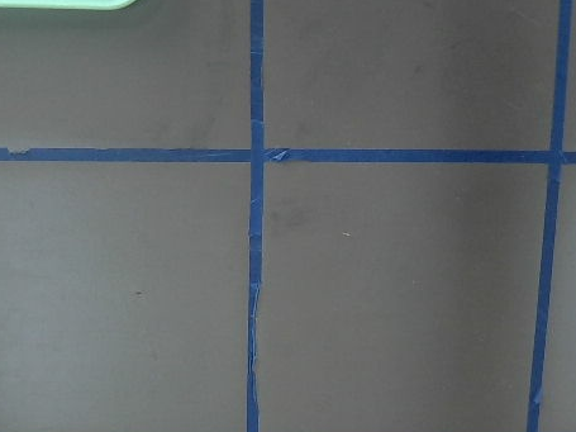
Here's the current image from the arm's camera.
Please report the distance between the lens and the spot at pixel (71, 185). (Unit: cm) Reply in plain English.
It's about 44.7 cm away.
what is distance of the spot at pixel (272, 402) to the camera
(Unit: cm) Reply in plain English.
Estimated at 48.2 cm.
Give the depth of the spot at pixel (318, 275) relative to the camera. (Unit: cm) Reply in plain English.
It's 47.6 cm away.
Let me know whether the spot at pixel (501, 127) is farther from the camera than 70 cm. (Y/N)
N
